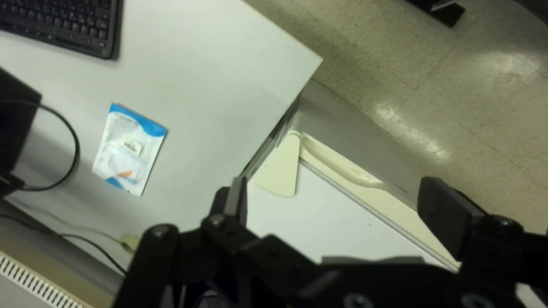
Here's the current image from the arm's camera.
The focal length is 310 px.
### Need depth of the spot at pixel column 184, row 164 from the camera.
0.747 metres.

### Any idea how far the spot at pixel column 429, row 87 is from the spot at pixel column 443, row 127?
0.198 metres.

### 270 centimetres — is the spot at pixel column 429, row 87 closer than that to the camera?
Yes.

